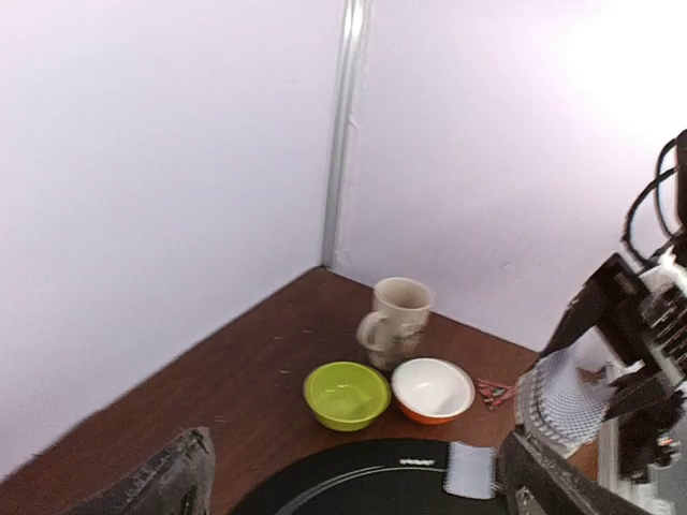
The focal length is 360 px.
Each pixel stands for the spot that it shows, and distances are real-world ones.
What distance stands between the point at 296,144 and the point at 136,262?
1.266ft

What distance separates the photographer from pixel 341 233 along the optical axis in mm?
886

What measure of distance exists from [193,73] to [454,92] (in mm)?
475

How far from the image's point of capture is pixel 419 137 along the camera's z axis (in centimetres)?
70.7

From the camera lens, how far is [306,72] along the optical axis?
630 millimetres

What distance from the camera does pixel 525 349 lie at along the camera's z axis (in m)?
0.678

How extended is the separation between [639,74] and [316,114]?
0.643 meters

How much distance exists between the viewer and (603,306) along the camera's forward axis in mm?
189

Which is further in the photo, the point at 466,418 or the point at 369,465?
the point at 466,418

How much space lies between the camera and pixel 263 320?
67.5 cm

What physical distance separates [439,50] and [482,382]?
63.3cm

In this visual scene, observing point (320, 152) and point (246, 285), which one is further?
point (320, 152)

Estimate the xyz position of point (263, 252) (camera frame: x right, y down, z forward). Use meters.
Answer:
(-0.179, -0.032, 0.701)

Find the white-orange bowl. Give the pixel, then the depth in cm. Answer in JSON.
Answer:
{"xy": [433, 390], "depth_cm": 53.1}

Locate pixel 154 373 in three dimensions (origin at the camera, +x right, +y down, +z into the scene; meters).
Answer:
(-0.327, 0.172, 0.513)

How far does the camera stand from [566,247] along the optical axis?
627 mm

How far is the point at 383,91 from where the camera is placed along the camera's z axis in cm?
70.5

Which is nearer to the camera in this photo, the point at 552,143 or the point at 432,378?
the point at 432,378
